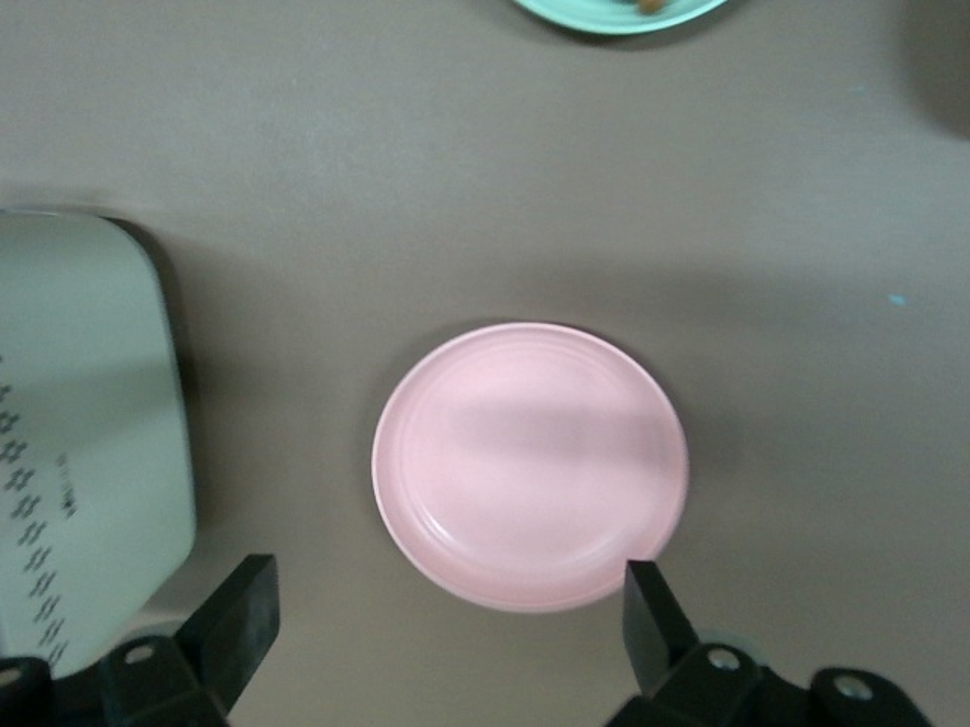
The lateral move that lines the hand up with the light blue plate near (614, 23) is 7.8 centimetres to the right.
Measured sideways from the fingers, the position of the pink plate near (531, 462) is 3.7 centimetres to the right.
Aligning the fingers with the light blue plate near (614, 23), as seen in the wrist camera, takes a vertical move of 23.6 centimetres up.
